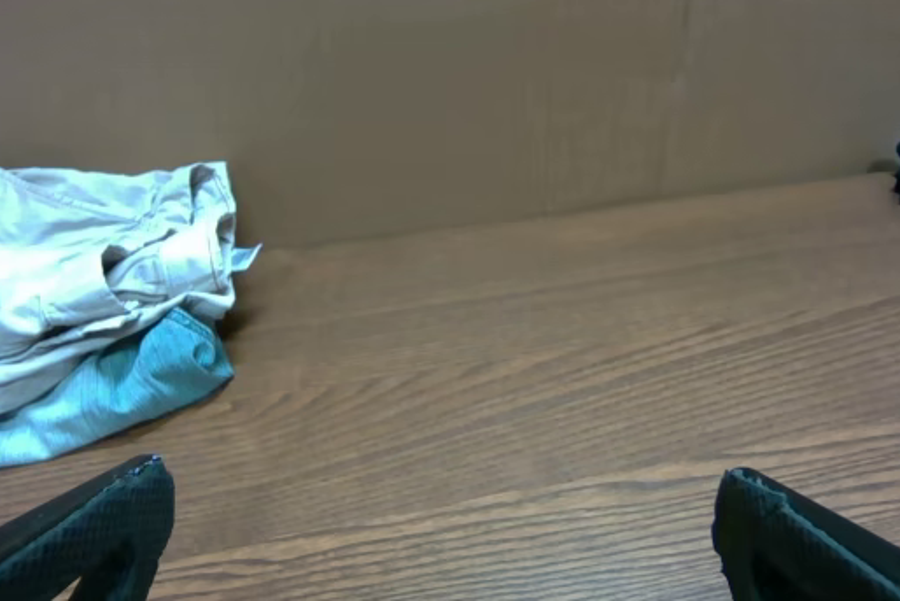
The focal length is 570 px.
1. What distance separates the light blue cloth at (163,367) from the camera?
14 inches
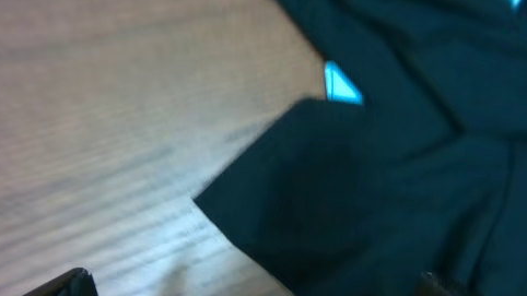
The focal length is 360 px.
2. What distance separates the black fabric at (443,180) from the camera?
8 inches
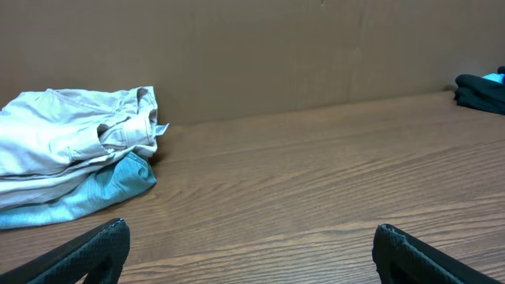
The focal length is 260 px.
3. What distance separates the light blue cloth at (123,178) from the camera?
14 inches
